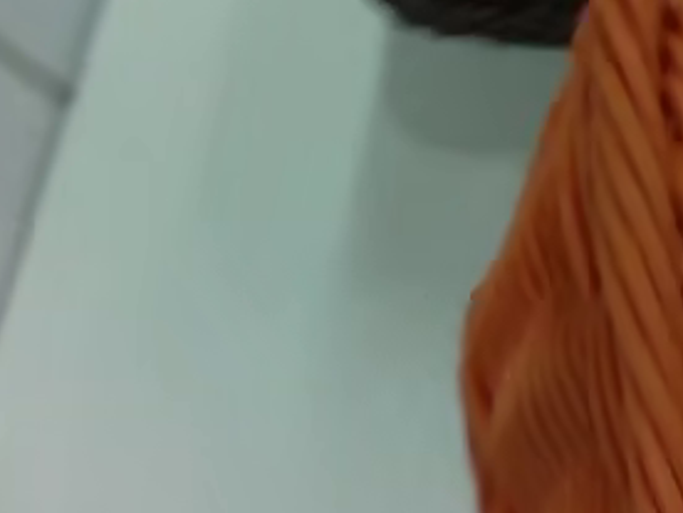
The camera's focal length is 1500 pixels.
checking depth order, pixel (248,429) or pixel (68,1) nearer the camera? Looks like pixel (248,429).
I want to know how far pixel (283,90) is from the camera. That's 57.8 cm.
distance from camera to pixel (223,286)? Pixel (223,286) sits about 55.8 cm away.
Tell me how far it is between pixel (102,251) and pixel (223,286). It's about 6.5 cm.
